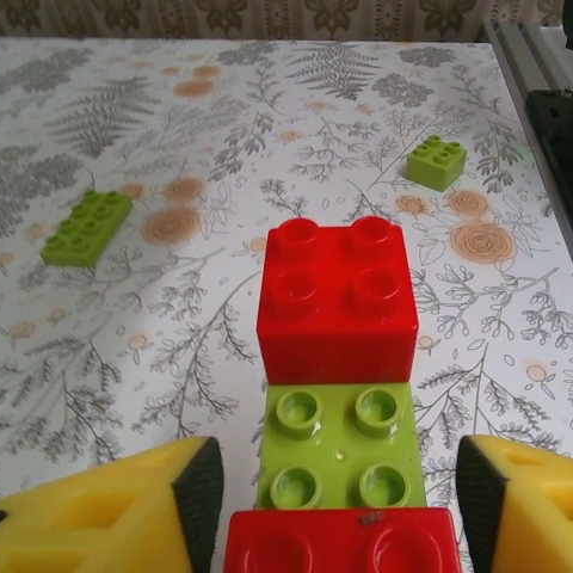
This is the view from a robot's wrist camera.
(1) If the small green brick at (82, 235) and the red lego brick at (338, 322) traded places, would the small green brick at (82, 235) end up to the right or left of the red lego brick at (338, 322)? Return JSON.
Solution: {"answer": "right"}
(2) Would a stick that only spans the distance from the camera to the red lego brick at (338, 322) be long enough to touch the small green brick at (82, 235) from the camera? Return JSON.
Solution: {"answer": "no"}
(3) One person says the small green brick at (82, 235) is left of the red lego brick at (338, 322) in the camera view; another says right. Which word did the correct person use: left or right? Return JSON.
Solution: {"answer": "left"}
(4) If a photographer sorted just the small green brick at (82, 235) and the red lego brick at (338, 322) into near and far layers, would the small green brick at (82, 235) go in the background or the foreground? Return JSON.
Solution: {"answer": "the background"}
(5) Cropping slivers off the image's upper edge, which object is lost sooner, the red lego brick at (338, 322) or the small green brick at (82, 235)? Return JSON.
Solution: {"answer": "the small green brick"}
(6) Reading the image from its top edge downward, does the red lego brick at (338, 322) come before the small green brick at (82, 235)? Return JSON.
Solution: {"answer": "no"}
